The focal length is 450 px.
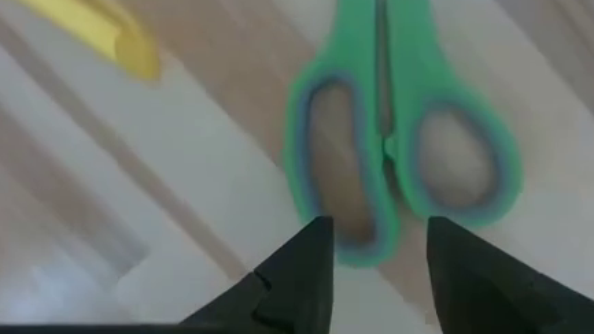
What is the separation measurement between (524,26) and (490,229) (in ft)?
0.229

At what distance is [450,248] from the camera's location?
0.283 ft

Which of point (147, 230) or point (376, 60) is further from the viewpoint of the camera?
point (147, 230)

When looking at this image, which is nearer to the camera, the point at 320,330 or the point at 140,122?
the point at 320,330

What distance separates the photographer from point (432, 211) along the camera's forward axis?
0.489 feet

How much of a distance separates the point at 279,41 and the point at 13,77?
0.099 meters

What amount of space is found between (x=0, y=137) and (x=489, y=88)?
178mm

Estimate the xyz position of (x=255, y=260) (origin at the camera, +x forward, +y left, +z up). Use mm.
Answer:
(171, 15, -35)

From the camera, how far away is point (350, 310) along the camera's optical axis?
170mm

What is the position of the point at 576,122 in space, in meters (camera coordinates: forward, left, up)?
(0.140, -0.093, 0.015)

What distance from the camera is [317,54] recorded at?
0.147 metres

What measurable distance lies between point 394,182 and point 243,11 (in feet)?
0.254

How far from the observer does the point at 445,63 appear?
138mm

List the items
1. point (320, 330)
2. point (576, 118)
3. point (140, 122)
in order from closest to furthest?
point (320, 330)
point (576, 118)
point (140, 122)

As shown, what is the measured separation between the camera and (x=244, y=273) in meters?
0.174

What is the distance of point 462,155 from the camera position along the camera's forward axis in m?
0.149

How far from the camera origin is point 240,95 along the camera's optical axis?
15.7 cm

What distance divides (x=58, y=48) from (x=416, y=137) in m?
0.129

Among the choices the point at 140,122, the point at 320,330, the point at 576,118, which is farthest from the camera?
the point at 140,122

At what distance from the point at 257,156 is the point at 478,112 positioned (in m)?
0.077

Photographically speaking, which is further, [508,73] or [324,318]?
[508,73]

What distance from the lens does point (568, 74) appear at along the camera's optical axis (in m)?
0.136

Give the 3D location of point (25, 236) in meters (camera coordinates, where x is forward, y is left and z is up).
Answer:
(0.185, 0.106, -0.027)
